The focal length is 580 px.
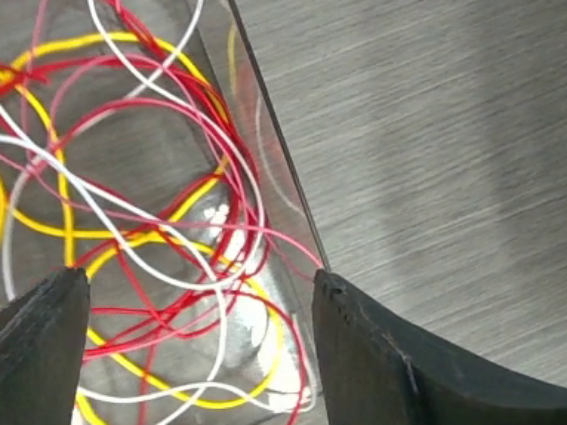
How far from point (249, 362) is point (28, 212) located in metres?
0.118

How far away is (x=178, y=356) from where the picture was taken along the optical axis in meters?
0.257

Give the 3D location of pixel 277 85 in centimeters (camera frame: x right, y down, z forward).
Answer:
(-0.3, -5.7, 26.1)

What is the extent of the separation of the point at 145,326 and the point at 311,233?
8.6 cm

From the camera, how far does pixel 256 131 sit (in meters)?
0.260

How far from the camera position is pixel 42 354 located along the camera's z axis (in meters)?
0.103

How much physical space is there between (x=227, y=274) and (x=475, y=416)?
195 millimetres

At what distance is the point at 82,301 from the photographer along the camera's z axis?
13.8cm

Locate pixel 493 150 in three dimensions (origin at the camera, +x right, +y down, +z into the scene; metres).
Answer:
(0.100, -0.030, 0.293)

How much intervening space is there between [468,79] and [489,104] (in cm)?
1.6

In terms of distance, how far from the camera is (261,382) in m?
0.262

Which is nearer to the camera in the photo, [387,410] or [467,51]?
[387,410]

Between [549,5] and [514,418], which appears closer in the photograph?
[514,418]

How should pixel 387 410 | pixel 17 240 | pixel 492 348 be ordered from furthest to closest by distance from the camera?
pixel 492 348
pixel 17 240
pixel 387 410

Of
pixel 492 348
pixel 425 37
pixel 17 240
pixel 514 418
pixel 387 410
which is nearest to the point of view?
pixel 514 418

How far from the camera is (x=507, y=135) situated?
29.5 cm

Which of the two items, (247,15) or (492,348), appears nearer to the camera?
(247,15)

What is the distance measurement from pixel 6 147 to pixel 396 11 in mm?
183

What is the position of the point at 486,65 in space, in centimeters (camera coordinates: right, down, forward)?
(9.5, -7.0, 28.8)

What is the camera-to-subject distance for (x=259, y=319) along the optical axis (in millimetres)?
266

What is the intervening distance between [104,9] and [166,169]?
0.072 meters

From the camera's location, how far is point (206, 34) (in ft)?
0.820

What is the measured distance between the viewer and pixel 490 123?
0.291m
